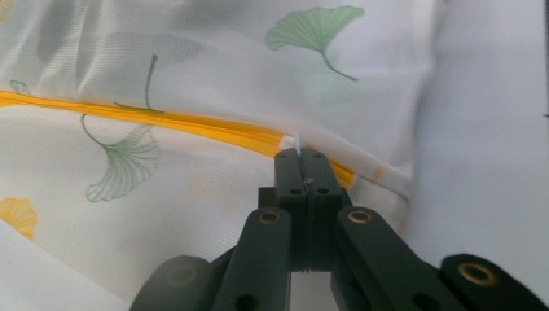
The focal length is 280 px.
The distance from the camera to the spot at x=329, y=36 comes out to 173 millimeters.
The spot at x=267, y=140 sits 159 millimeters from the camera.
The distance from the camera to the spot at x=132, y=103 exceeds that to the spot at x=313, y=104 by 37 millimeters.
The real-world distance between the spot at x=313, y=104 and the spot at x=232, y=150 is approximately 54 millimeters.
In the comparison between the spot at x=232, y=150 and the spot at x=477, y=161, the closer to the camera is the spot at x=477, y=161.
